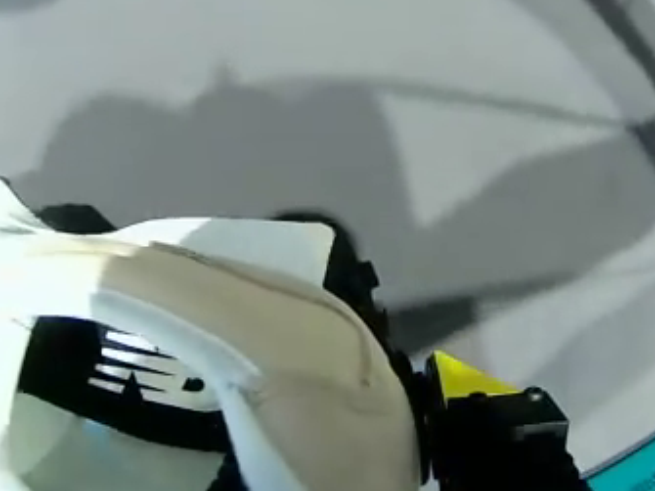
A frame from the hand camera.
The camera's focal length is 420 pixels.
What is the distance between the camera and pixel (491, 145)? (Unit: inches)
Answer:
10.7 in
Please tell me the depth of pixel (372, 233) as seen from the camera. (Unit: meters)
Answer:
0.265 m
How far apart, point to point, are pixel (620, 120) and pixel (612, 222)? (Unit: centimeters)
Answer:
9.5 cm
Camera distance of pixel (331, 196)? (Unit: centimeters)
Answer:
25.9 cm
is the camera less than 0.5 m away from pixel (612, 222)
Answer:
Yes
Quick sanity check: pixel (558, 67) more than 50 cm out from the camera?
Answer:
No
